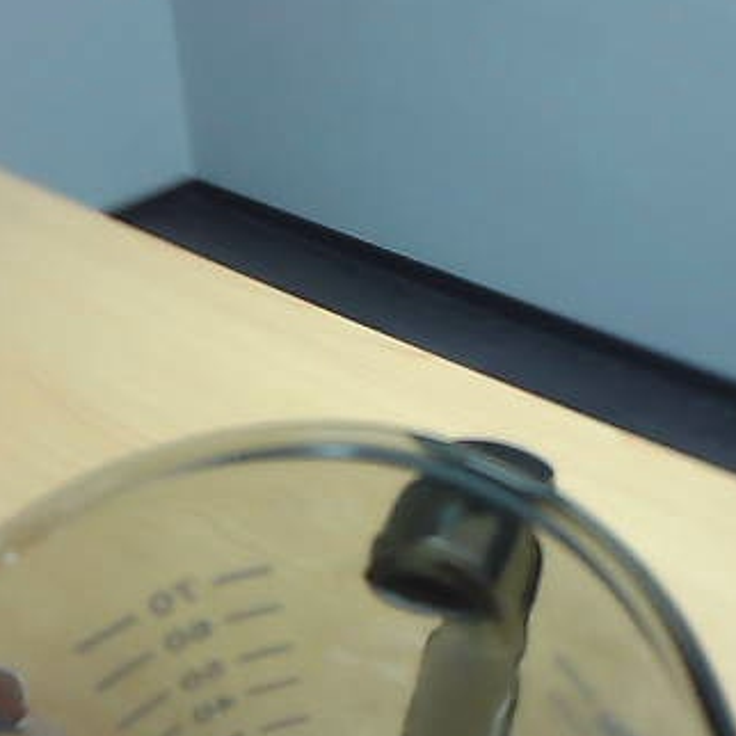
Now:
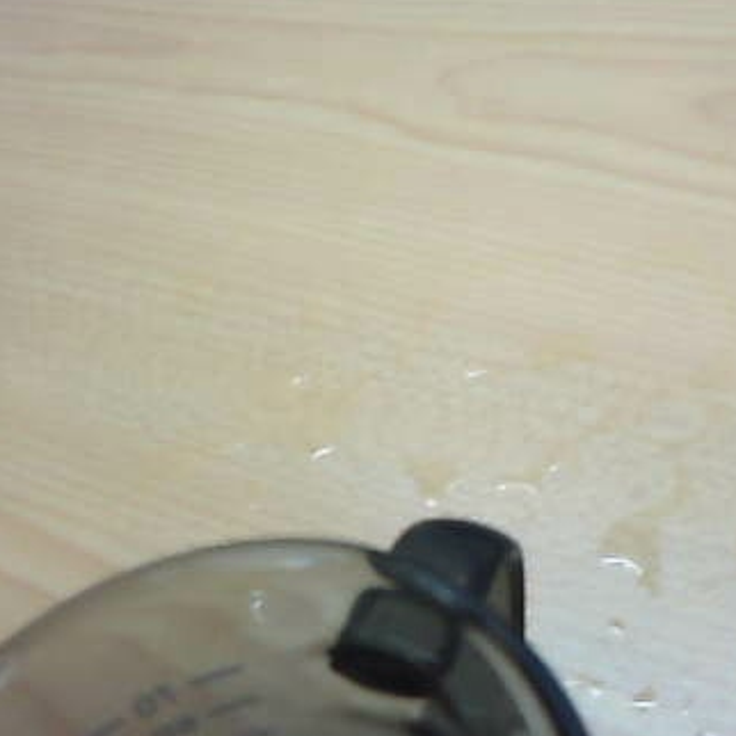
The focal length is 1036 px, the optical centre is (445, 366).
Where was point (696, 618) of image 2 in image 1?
out of view
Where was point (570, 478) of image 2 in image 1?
out of view
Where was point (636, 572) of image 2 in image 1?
out of view
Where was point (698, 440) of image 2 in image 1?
out of view
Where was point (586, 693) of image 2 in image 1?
out of view
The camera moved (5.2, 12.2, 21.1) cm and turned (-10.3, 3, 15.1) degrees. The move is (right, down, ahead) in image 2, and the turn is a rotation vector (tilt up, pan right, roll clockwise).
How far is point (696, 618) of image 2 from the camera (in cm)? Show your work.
In image 1: out of view, so can't triangulate
Estimated depth ≈ 14.7 cm
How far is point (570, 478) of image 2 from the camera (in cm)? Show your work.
In image 1: out of view, so can't triangulate
Estimated depth ≈ 16.7 cm
